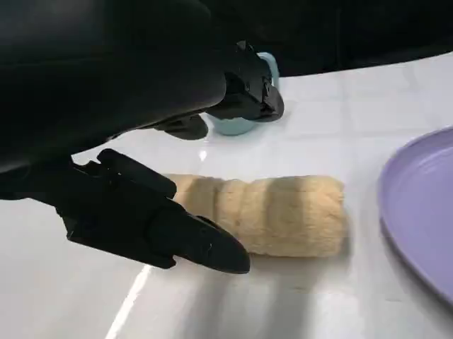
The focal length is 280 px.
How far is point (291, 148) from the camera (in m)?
0.327
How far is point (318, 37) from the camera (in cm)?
66.7
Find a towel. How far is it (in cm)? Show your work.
Position in the image: (276, 215)
Edges: (255, 254), (256, 179)
Span in pixels = sqrt((256 - 255)^2 + (254 - 179)^2) = 75 px
Actual span: about 5.7 cm
Depth = focal length * actual span / span in pixels = 280 * 5.7 / 75 = 21.3 cm
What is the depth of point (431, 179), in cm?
23.1
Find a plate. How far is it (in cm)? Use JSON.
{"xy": [425, 205], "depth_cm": 21.6}
